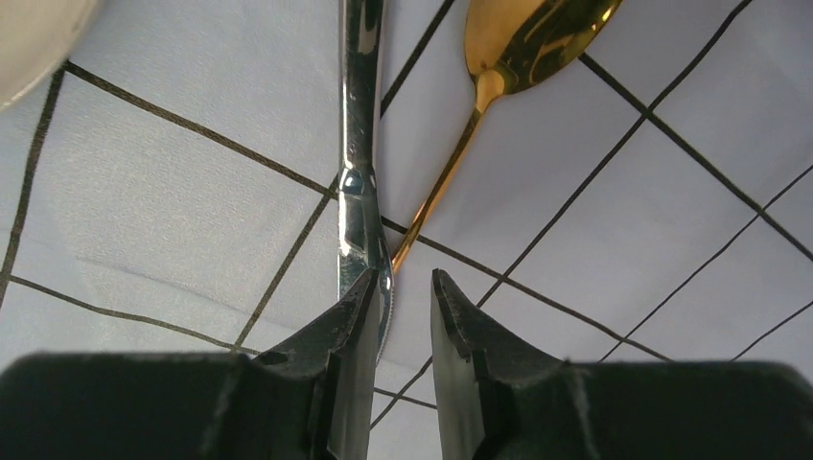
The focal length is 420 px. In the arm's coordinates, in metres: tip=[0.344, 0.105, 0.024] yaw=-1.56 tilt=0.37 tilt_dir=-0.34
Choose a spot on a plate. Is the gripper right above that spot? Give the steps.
Plate: pixel (43, 24)
Spot straight below the gripper: (400, 255)
Error right in the picture ~ -0.090 m
Error up in the picture ~ 0.082 m
Picture right, in the arm's axes = (cos(yaw), sin(yaw)) = (cos(-1.56), sin(-1.56)) = (0.011, -1.000)
Picture up, in the arm's axes = (-sin(yaw), cos(yaw)) = (1.000, 0.011)
Move = error right * picture right + error up * picture up = -0.090 * (0.011, -1.000) + 0.082 * (1.000, 0.011) = (0.081, 0.091) m
Target = tip + move = (0.344, 0.105) + (0.081, 0.091) = (0.425, 0.196) m
Distance to move = sqrt(0.081**2 + 0.091**2) = 0.122 m
Lined up (within 0.02 m)? 0.122 >= 0.02, so no
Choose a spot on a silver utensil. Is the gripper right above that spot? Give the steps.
Silver utensil: pixel (362, 243)
Spot straight below the gripper: (400, 255)
Error right in the picture ~ -0.015 m
Error up in the picture ~ 0.007 m
Picture right, in the arm's axes = (cos(yaw), sin(yaw)) = (cos(-1.56), sin(-1.56)) = (0.011, -1.000)
Picture up, in the arm's axes = (-sin(yaw), cos(yaw)) = (1.000, 0.011)
Move = error right * picture right + error up * picture up = -0.015 * (0.011, -1.000) + 0.007 * (1.000, 0.011) = (0.007, 0.015) m
Target = tip + move = (0.344, 0.105) + (0.007, 0.015) = (0.351, 0.120) m
Distance to move = sqrt(0.007**2 + 0.015**2) = 0.017 m
Lined up (within 0.02 m)? 0.017 < 0.02, so yes
